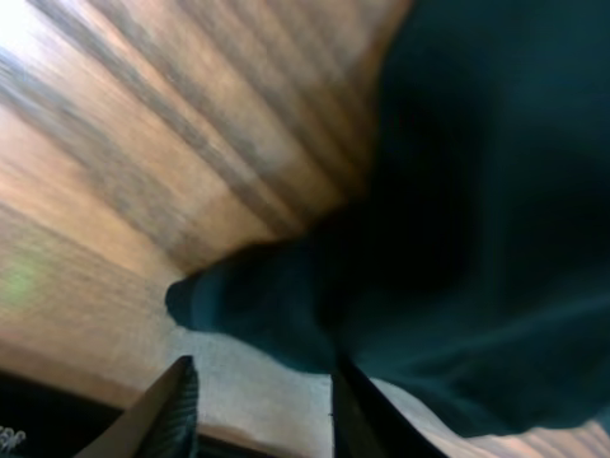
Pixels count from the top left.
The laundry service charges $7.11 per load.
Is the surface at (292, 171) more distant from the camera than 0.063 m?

Yes

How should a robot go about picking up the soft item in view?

Pinch a fold or edge of it between the fingers and lift slowly so it doesn't slip.

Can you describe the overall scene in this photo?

A dark, greenish-black piece of fabric lies crumpled on a wooden surface with streaky brown grain. Two black gripper fingers reach in from the bottom edge, and the picture is somewhat blurry. Light reflects off the surface on the left side.

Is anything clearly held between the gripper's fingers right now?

No, the fingers are apart and nothing is clearly held between them.

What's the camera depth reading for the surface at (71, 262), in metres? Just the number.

0.111

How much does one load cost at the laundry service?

$7.11

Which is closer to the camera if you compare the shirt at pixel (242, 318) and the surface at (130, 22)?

surface at (130, 22)

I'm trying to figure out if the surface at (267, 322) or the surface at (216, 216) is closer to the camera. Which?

surface at (216, 216)

